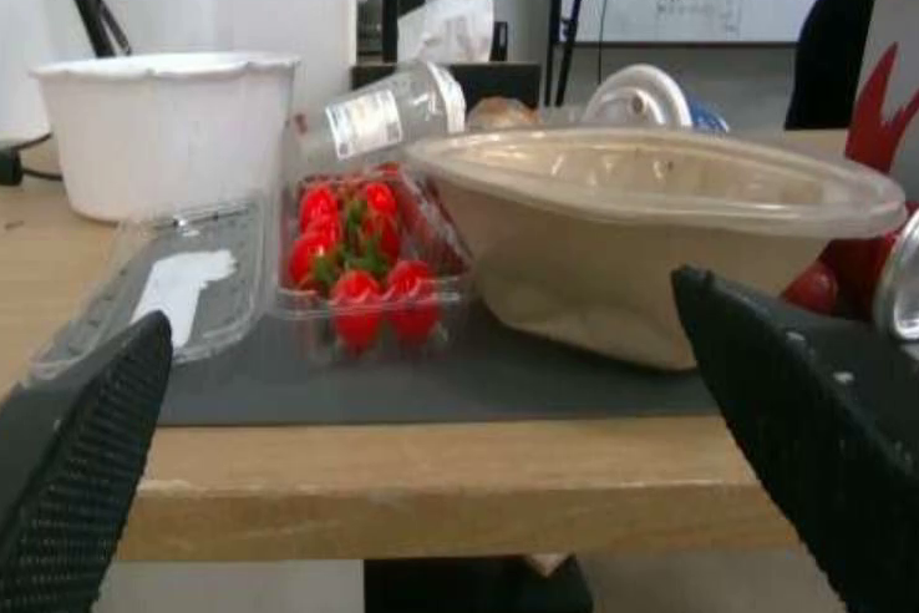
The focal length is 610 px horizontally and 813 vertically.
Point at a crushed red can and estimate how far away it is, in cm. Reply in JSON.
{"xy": [900, 279], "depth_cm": 26.6}
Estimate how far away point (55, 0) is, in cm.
77.5
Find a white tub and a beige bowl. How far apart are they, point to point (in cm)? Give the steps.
White tub: pixel (157, 130), depth ≈ 43.0 cm
Beige bowl: pixel (577, 221), depth ≈ 23.1 cm
Gap in the image plane ≈ 23.8 cm
Depth gap = 43.0 - 23.1 = 19.9 cm
Straight-line distance = sqrt(gap in the image plane^2 + depth gap^2) = sqrt(23.8^2 + 19.9^2) = 31.0 cm
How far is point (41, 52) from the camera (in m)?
0.790
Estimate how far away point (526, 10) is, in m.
2.673
